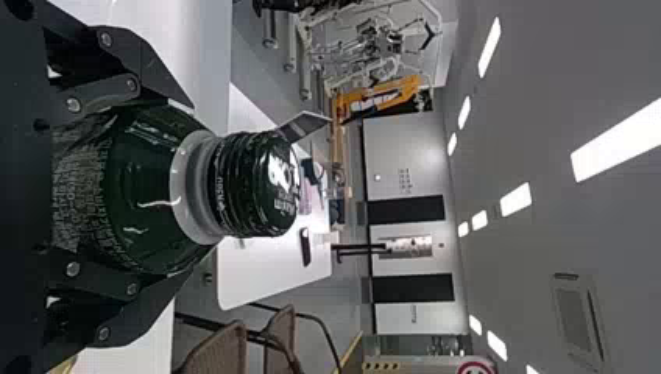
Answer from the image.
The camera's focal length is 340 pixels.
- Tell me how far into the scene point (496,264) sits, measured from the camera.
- About 607.9cm from the camera.
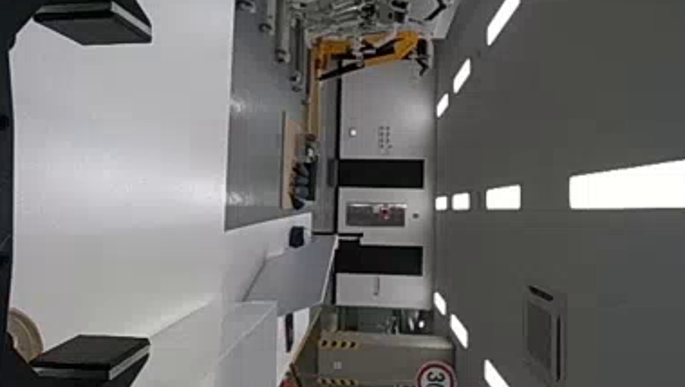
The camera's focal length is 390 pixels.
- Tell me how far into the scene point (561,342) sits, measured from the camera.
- About 338.3cm from the camera.
